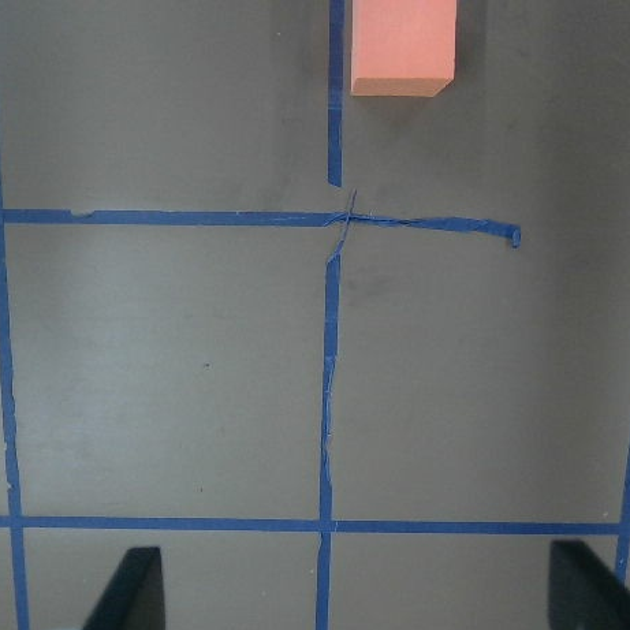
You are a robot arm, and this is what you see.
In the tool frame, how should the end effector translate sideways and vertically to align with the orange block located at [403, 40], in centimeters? Right: 4.6cm, up: 20.9cm.
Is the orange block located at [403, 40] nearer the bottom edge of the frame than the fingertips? No.
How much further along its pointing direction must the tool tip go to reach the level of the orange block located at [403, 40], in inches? Around 9.3in.
